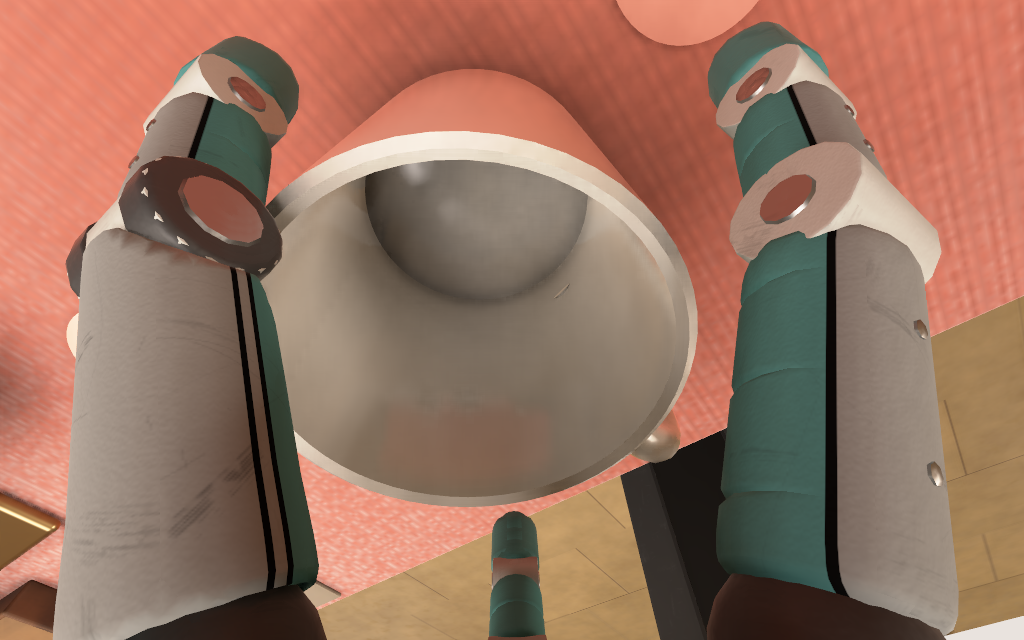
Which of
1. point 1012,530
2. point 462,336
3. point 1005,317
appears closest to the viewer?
point 462,336

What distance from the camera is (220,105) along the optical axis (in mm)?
73

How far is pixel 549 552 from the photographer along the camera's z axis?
1.69 metres

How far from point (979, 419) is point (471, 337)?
181.3 centimetres

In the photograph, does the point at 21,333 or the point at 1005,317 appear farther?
the point at 1005,317

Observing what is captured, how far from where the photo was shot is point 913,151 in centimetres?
16.4

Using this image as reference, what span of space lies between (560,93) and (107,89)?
5.75 inches

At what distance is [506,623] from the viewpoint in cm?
14.3

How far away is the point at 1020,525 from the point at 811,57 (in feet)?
8.00

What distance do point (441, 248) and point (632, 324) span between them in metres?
0.09

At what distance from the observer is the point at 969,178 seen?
169mm

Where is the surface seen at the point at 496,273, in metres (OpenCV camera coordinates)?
(-0.006, -0.018, 0.181)

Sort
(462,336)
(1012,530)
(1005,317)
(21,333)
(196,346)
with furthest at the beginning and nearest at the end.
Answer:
(1012,530), (1005,317), (21,333), (462,336), (196,346)

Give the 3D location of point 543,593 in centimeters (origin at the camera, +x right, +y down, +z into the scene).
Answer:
(12.5, 108.3, 185.1)

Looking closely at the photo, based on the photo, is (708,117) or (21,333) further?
(21,333)

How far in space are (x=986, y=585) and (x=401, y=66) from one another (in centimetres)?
280.8

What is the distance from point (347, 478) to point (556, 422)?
5.4cm

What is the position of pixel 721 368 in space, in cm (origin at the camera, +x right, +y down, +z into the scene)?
(9.7, 2.3, 21.7)

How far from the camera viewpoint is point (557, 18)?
0.14 meters

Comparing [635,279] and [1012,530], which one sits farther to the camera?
[1012,530]

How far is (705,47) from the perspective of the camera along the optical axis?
14.6 cm

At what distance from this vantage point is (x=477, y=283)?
0.18m

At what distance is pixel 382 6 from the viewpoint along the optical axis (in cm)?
13.9
